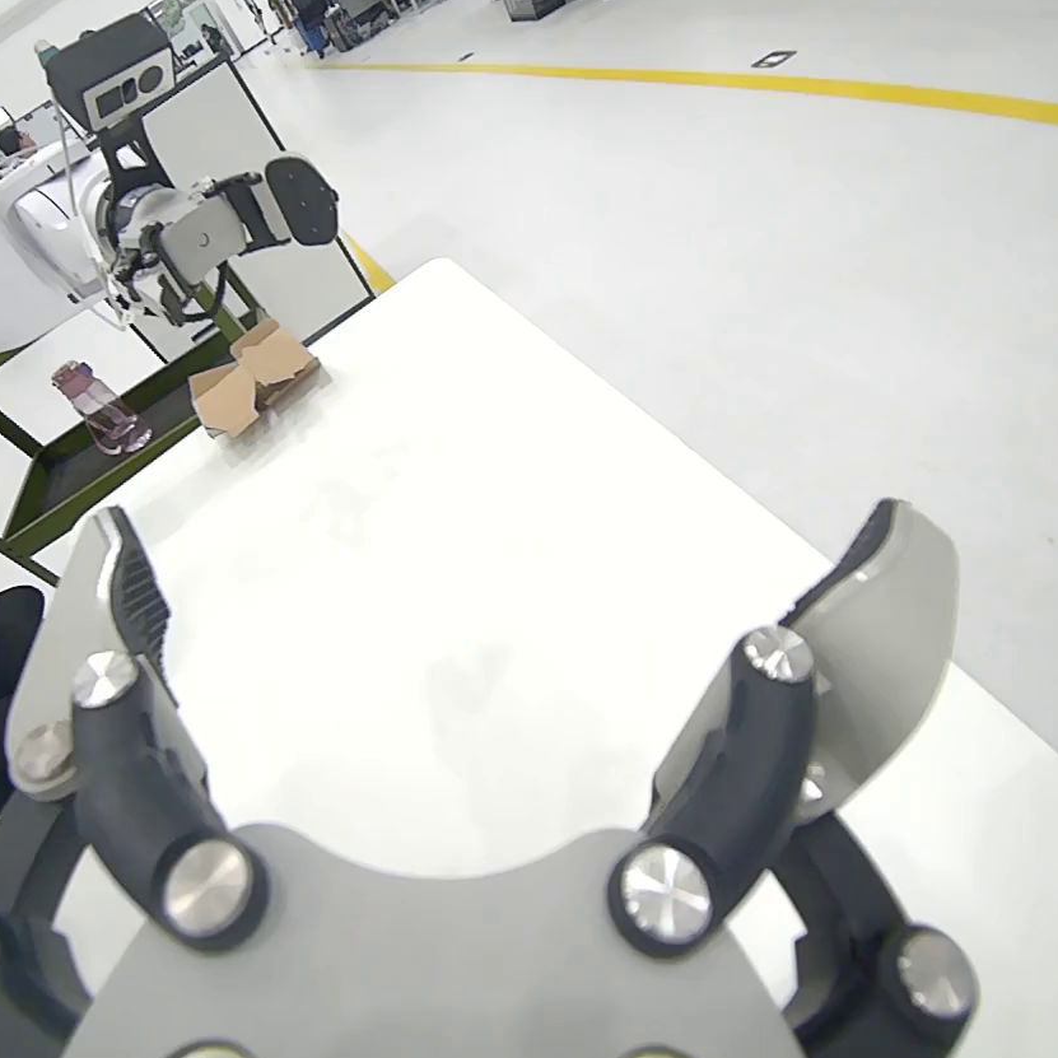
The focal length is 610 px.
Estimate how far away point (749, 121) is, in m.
1.893
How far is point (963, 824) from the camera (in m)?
0.223
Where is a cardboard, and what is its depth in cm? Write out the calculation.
Location: (270, 358)
Endpoints: (200, 418), (297, 340)
Span in the image = √((297 − 200)² + (418 − 340)²) = 124 px
Real span ≈ 13.5 cm
Distance from the camera = focal length × real span ÷ span in the image = 610 × 13.5 ÷ 124 = 66.4 cm
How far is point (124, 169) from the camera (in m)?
0.408
